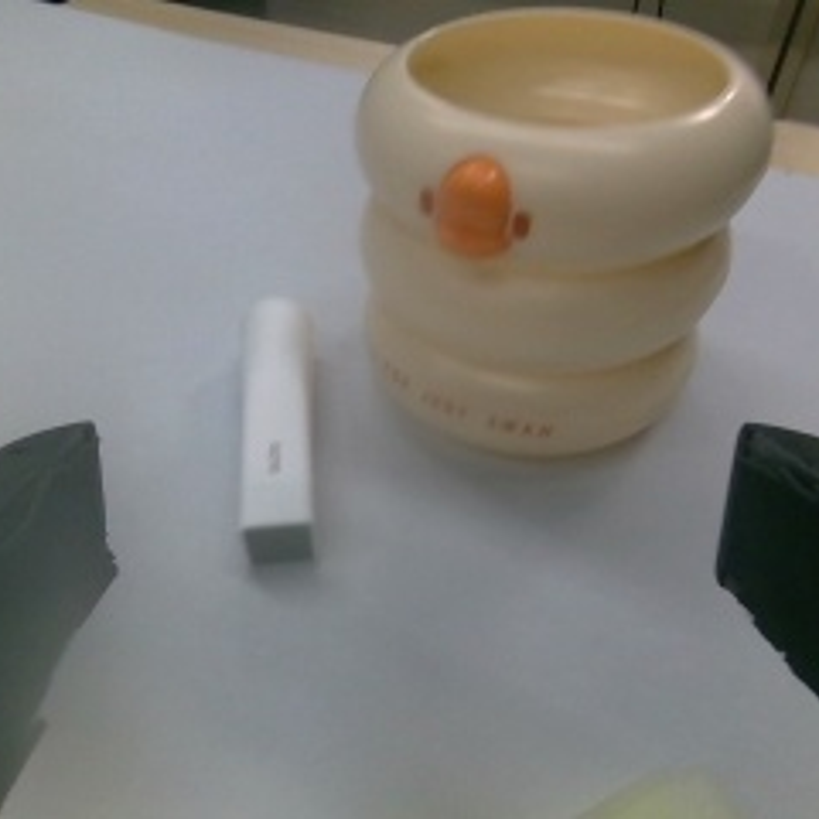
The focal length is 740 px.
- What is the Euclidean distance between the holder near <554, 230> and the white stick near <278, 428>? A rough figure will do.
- Around 90mm, point to point.
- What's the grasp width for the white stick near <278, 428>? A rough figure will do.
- I'd say 19mm.
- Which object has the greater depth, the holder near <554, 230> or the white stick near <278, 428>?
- The white stick, by depth.
